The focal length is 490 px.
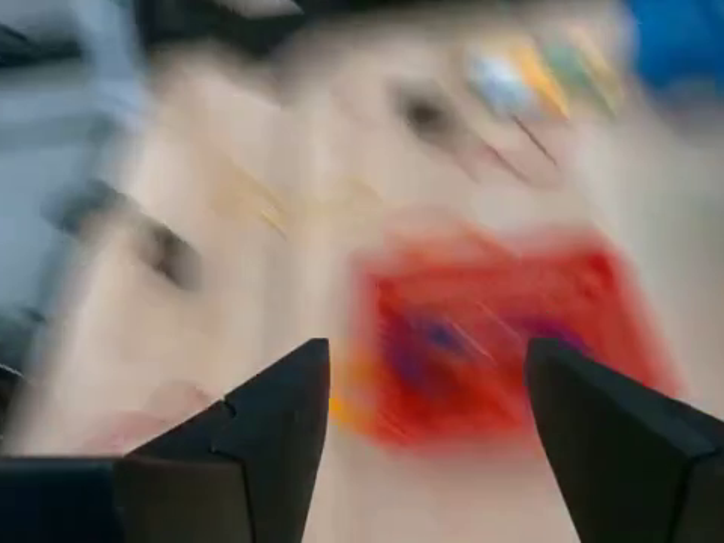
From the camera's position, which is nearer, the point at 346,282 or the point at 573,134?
the point at 346,282

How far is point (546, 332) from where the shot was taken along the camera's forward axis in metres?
0.302

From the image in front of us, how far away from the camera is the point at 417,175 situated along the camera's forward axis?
1.332 ft

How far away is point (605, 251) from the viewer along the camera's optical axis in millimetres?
274

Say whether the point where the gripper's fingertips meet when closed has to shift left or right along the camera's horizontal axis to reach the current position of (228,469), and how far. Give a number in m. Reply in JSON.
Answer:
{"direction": "left", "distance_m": 0.029}

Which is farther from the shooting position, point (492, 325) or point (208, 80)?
point (208, 80)

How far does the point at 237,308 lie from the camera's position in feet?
1.190

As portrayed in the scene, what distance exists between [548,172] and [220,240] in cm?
27.0

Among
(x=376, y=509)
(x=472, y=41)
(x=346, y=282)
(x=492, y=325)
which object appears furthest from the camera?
(x=472, y=41)

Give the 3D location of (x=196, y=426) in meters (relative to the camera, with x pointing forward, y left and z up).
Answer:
(0.066, 0.022, -0.021)

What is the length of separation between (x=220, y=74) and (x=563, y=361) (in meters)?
0.534

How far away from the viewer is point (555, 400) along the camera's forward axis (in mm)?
89

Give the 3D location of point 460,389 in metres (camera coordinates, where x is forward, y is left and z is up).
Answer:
(0.291, -0.059, -0.071)

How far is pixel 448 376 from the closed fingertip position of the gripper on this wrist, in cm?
19.7

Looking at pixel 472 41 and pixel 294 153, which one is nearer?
pixel 294 153

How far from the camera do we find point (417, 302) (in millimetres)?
325

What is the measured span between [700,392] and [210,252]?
35.3cm

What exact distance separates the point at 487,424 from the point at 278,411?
0.231 m

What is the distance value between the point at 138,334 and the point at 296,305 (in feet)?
0.396

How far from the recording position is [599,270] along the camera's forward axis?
28.1 centimetres

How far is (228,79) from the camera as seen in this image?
0.525 m

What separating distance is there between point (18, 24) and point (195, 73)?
0.267 metres

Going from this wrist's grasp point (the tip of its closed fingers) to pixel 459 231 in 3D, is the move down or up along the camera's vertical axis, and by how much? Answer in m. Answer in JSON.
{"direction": "up", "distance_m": 0.049}

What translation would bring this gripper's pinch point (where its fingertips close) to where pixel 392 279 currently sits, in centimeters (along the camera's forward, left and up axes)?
(20.8, -0.6, 1.4)

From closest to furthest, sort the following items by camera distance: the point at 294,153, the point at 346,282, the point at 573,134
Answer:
1. the point at 346,282
2. the point at 573,134
3. the point at 294,153

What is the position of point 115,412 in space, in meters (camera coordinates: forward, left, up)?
(0.333, 0.166, -0.095)

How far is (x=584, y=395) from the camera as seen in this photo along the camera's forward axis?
0.079 meters
